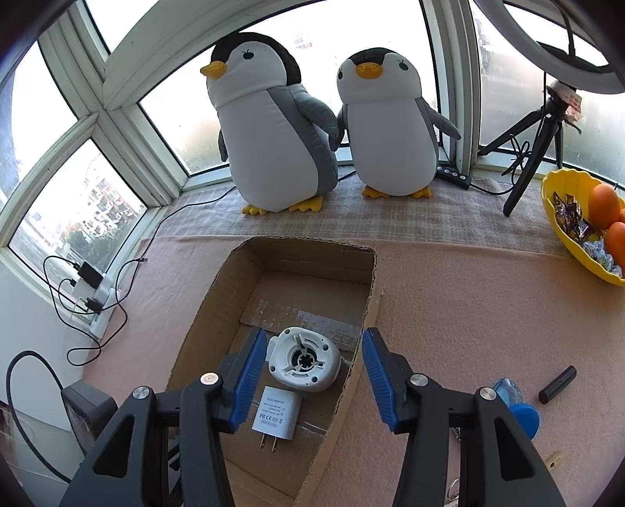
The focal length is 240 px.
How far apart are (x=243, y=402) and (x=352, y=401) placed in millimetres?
162

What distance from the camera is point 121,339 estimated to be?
0.35 m

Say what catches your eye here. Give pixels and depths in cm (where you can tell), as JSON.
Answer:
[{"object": "round adapter", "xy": [303, 361], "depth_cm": 20.1}, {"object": "black cylinder", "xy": [557, 384]}]

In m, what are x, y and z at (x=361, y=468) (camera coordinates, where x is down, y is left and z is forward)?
(0.181, -0.044, 0.163)

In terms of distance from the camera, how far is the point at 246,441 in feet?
0.66

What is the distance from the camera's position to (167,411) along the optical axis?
2.43 inches

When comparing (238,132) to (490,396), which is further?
(238,132)

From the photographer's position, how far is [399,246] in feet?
0.93

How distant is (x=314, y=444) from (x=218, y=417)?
17.2 centimetres

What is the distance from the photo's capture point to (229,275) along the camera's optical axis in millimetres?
274

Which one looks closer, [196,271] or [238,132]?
[238,132]

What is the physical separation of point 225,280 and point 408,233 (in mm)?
233

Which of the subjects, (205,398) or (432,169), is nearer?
(205,398)

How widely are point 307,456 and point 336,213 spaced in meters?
0.32

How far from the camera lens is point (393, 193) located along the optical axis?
0.32 meters

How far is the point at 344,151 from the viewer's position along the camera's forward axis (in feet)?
1.37

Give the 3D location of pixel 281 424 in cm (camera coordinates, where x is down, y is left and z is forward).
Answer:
(13.6, 2.9, 18.1)

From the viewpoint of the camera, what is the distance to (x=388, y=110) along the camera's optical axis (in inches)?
8.99
